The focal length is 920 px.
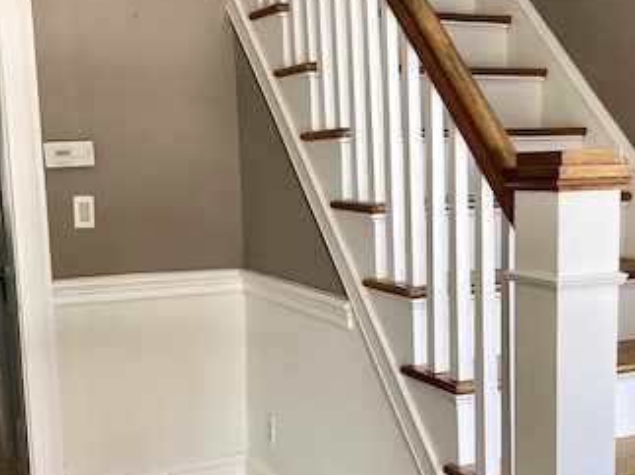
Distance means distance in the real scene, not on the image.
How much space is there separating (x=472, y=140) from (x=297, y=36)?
114 cm

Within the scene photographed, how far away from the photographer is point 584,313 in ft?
5.34

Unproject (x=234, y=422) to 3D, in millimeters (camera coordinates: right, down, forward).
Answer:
(-323, 729, 3582)

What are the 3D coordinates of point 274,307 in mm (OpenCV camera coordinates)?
(-152, 248, 3252)

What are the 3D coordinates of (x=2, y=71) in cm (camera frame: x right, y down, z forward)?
(-105, -55, 318)

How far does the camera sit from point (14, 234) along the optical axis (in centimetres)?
324

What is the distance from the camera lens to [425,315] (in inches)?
88.3

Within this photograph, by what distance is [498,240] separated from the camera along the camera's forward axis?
8.49 ft

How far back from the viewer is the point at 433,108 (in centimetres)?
203

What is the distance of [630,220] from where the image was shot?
2652 mm

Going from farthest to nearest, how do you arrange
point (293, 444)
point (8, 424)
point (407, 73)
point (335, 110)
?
point (8, 424) → point (293, 444) → point (335, 110) → point (407, 73)

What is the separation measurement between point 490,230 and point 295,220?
1.22m

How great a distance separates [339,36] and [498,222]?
0.70m

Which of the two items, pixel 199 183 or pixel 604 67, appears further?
pixel 199 183

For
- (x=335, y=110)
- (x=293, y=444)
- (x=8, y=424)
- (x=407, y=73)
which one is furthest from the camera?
(x=8, y=424)

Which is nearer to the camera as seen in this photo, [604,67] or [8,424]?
[604,67]

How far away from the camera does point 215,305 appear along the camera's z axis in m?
3.53

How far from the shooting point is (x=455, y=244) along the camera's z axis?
2009mm

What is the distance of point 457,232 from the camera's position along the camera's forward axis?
199 centimetres

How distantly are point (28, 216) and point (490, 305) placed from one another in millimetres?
1921

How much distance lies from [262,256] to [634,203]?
1337 millimetres

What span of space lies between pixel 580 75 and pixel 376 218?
904 mm

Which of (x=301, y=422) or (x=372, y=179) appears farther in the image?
(x=301, y=422)
